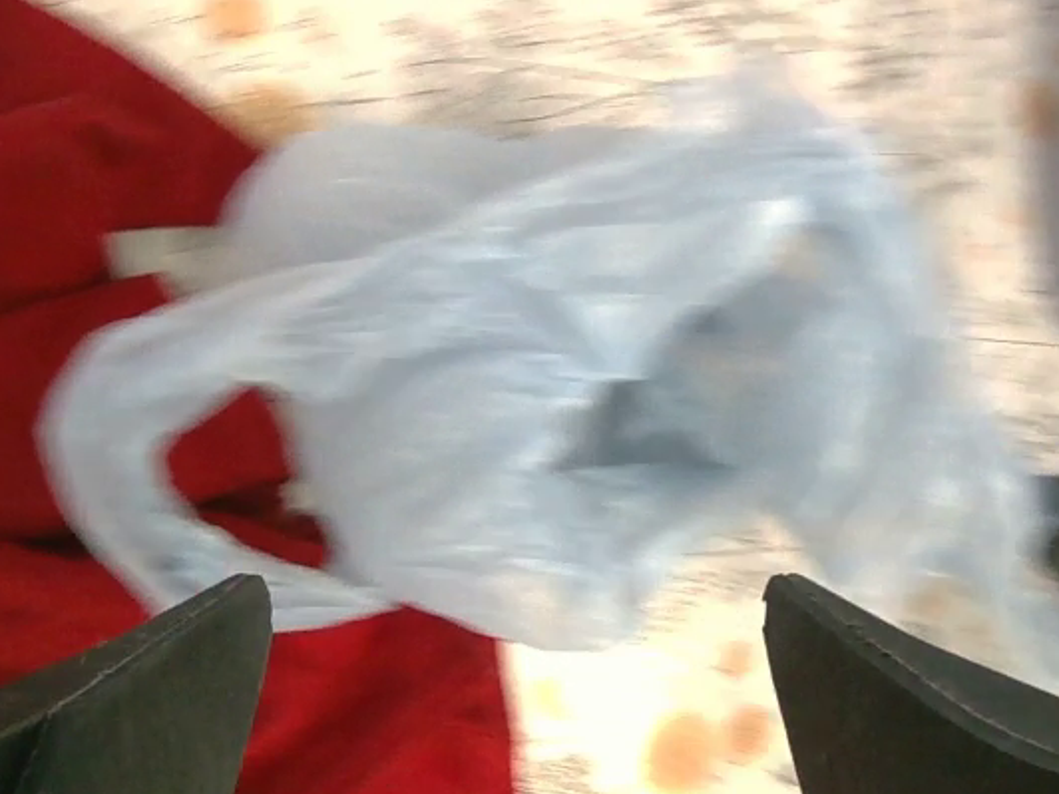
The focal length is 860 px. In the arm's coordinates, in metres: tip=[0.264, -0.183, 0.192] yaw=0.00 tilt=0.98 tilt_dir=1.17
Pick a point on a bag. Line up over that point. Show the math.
Bag: pixel (582, 387)
Where the gripper would land: (324, 537)
Gap right in the image ≈ 0.054 m
Gap up in the image ≈ 0.042 m
Image right, in the arm's axes = (cos(yaw), sin(yaw)) = (cos(0.00), sin(0.00)) = (1.000, 0.000)
Image up, in the arm's axes = (-sin(yaw), cos(yaw)) = (0.000, 1.000)
Move = gap right · image right + gap up · image up = 0.054 · (1.000, 0.000) + 0.042 · (0.000, 1.000) = (0.054, 0.042) m
New position = tip + move = (0.264, -0.183) + (0.054, 0.042) = (0.318, -0.141) m
Distance to move = √(0.054² + 0.042²) = 0.068 m
Lined up already (within 0.02 m)? 0.068 ≥ 0.02, so no
